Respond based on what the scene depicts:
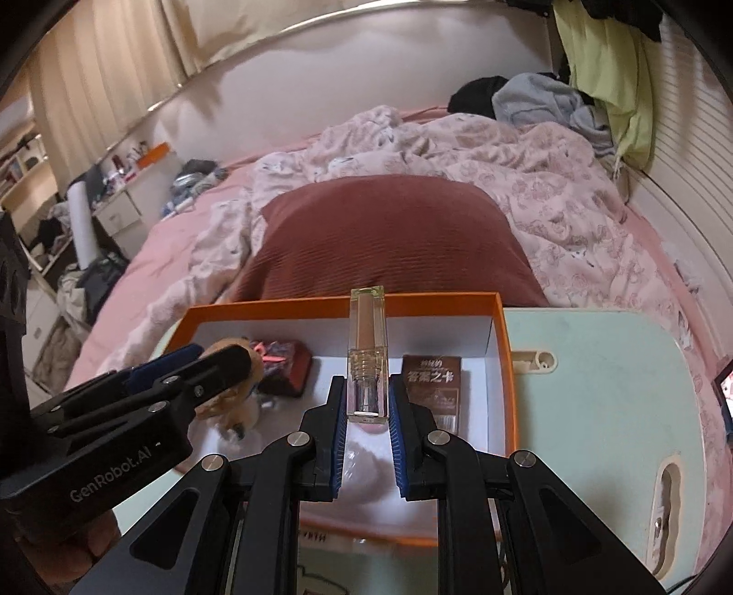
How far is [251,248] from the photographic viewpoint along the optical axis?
53.0 centimetres

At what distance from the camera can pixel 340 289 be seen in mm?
251

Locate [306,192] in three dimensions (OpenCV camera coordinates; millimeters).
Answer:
(-73, -144, 316)

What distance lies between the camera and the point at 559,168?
0.483 m

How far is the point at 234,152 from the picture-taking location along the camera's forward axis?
113.6 cm

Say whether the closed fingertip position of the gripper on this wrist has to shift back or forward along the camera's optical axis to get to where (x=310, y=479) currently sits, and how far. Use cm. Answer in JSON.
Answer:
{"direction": "back", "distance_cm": 6.4}

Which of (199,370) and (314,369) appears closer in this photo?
(199,370)

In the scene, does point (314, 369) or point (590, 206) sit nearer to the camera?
point (314, 369)

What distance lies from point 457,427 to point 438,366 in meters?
0.043

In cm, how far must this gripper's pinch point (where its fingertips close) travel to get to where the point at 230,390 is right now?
7.6

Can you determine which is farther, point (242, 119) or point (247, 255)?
point (242, 119)

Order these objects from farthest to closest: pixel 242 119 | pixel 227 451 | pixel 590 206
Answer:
pixel 242 119
pixel 590 206
pixel 227 451

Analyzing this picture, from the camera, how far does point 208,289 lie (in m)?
0.465

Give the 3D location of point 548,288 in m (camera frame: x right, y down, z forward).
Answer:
(0.250, -0.032, 0.328)

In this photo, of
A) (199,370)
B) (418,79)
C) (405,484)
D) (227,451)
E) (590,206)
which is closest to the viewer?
(405,484)

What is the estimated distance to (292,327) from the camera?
203 millimetres

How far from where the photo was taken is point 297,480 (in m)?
0.065

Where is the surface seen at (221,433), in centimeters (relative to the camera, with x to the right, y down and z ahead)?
(-9.7, 8.3, 16.0)

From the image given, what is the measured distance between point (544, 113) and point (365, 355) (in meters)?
0.981

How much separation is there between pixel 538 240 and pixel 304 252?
34.2 cm

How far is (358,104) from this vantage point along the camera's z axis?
941mm

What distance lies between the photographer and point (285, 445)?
7.3 centimetres

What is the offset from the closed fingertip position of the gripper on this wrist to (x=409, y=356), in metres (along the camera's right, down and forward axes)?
(0.028, -0.006, 0.057)

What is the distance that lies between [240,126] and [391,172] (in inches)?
43.41

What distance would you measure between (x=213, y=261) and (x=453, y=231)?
47.1cm

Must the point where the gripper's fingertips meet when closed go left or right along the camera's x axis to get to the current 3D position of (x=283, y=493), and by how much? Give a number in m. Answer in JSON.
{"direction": "left", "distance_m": 0.021}

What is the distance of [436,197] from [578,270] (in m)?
0.263
